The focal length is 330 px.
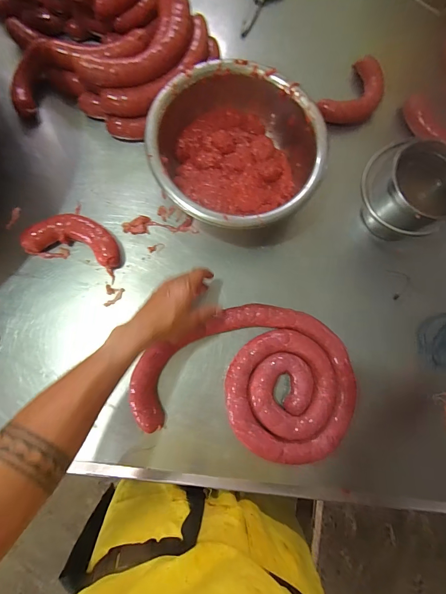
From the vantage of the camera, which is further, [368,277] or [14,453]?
[368,277]

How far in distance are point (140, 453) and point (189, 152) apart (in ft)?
1.727

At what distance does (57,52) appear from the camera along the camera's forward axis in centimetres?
56.6

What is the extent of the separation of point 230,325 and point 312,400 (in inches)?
7.11

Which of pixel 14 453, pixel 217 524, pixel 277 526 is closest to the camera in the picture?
pixel 14 453

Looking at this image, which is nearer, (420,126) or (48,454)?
(48,454)

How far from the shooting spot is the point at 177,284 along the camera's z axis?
458 mm

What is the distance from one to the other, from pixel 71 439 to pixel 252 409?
287mm

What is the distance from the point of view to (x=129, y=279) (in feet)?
1.911

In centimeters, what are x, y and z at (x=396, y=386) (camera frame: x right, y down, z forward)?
(32.5, 16.6, 61.5)

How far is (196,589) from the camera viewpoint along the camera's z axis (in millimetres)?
297

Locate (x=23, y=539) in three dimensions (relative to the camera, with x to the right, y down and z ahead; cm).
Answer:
(-69.6, 84.7, 115.2)

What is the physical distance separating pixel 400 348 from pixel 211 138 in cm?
51.4

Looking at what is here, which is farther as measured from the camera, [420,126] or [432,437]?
[420,126]

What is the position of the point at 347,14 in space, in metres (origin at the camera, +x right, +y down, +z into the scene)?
(0.274, -0.623, 0.727)

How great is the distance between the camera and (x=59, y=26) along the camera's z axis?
2.067 ft

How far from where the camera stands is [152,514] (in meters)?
0.459

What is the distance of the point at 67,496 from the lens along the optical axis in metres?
1.247

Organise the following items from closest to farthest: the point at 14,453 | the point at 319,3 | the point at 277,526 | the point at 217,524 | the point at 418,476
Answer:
the point at 14,453
the point at 217,524
the point at 277,526
the point at 418,476
the point at 319,3

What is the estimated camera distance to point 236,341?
584 mm

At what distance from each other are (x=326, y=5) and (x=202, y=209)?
603 millimetres

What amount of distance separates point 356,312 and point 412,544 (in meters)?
1.204

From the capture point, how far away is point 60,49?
56.8 centimetres
